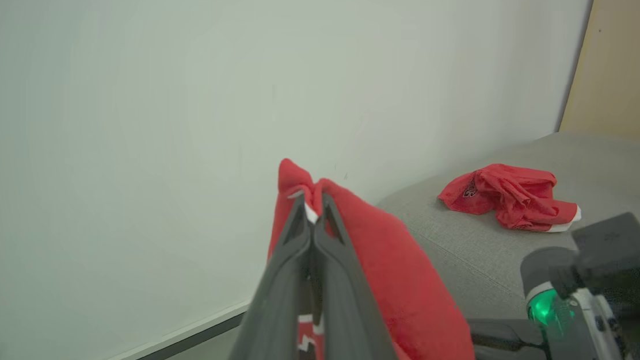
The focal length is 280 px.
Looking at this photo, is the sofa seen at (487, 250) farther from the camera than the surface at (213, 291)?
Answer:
no
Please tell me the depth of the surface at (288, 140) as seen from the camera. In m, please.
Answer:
Roughly 0.647 m.
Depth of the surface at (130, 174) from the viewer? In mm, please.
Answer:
It's about 496 mm away.
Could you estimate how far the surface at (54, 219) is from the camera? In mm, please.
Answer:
Close to 450 mm.
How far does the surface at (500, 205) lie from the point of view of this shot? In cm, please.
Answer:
54.0 cm.
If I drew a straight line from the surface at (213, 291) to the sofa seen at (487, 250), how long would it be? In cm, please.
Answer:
59.9 cm or so.
